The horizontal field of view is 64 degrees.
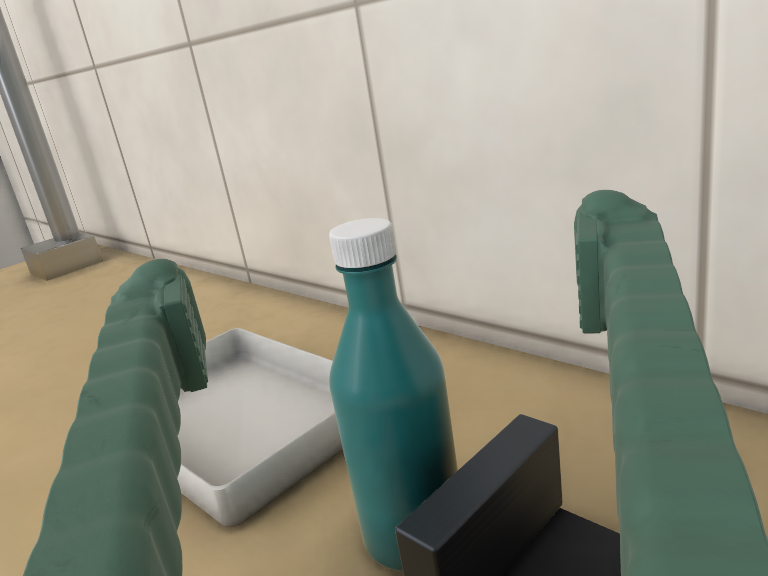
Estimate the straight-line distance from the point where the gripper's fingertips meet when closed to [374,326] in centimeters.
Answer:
8.2

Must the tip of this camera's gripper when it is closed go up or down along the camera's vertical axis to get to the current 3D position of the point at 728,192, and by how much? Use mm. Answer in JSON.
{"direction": "up", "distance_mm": 57}

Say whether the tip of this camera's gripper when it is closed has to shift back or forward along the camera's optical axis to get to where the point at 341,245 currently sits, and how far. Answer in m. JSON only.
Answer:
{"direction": "forward", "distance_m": 0.066}

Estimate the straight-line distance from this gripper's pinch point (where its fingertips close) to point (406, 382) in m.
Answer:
0.094

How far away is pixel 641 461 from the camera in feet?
0.310

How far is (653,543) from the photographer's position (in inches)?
3.16

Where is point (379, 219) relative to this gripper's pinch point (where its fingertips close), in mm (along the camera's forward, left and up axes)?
(83, 2, 31)

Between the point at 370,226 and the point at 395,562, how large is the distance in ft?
0.633

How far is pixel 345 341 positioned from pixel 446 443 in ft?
0.265

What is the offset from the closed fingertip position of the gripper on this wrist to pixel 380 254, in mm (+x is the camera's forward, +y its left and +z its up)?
(67, 2, 12)

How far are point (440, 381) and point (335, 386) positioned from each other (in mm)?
56

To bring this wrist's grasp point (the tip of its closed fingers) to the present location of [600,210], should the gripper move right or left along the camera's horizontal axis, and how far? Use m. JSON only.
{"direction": "right", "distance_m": 0.073}

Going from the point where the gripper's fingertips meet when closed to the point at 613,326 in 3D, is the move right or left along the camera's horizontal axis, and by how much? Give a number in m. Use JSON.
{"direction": "right", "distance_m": 0.053}

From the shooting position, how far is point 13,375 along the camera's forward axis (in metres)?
0.705

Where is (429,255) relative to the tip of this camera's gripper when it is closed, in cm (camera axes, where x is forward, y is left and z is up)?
(37.6, -4.5, 2.7)

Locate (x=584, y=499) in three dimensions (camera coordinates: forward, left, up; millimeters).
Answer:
(387, -126, -133)

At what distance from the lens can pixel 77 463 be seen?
4.73 inches

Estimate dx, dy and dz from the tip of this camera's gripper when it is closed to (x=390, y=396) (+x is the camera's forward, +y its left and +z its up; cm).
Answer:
(7.6, -0.3, -5.9)

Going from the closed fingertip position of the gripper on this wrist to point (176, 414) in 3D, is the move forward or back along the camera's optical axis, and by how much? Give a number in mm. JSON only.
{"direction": "back", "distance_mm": 62}

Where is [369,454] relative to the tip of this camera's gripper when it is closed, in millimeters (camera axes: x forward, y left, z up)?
(91, 8, -93)
